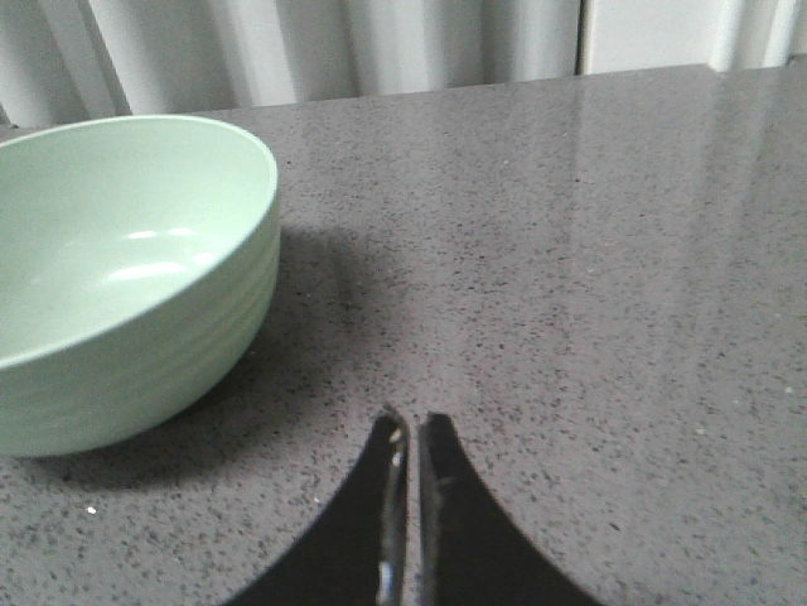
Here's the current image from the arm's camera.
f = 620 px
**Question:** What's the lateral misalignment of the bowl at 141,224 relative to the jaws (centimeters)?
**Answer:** left 15.1 cm

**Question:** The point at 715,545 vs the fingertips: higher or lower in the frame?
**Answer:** lower

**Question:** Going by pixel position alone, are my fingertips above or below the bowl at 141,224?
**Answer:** below

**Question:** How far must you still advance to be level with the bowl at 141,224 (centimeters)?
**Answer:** approximately 25.4 cm

